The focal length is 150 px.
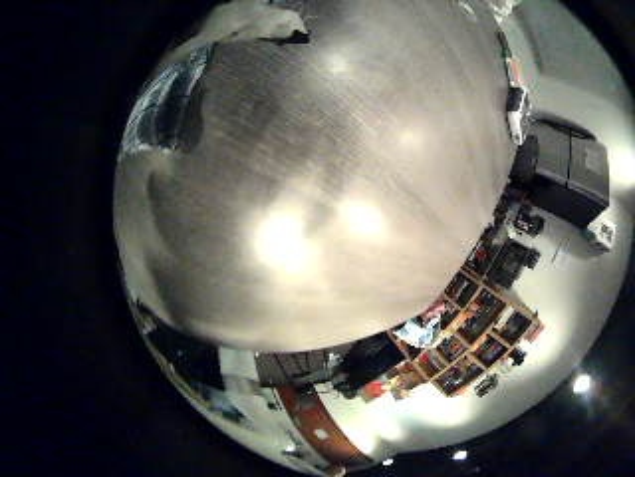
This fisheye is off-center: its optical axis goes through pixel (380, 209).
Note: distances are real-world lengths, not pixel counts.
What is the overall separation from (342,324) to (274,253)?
20.2cm

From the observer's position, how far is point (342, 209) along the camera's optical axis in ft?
0.488

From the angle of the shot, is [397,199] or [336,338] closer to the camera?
[397,199]

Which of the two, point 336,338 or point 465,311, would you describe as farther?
point 465,311

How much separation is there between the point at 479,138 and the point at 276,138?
0.327m

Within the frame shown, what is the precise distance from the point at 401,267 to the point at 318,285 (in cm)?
14.3

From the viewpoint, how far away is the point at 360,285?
0.686ft

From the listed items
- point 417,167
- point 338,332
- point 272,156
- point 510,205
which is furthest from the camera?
point 510,205

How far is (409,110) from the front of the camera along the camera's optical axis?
145 millimetres

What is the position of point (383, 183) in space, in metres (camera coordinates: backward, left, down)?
(-0.165, -0.004, -0.029)

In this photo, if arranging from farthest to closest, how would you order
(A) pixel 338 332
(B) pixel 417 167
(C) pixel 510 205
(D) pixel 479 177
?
(C) pixel 510 205
(D) pixel 479 177
(A) pixel 338 332
(B) pixel 417 167

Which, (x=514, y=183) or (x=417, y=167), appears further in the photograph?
(x=514, y=183)

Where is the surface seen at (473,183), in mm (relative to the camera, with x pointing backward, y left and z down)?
(-290, -201, -57)

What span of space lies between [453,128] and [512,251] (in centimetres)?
194.8

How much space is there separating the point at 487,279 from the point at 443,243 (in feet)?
5.872

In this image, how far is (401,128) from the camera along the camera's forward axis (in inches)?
5.87

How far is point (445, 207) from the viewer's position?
0.256m

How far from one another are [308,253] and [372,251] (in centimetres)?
8.2

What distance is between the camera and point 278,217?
116 mm

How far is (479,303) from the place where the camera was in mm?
1381

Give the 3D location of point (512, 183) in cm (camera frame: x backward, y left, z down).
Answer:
(-141.9, -161.3, -31.9)

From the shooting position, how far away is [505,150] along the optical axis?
1.175 feet

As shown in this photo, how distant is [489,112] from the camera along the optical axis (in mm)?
238
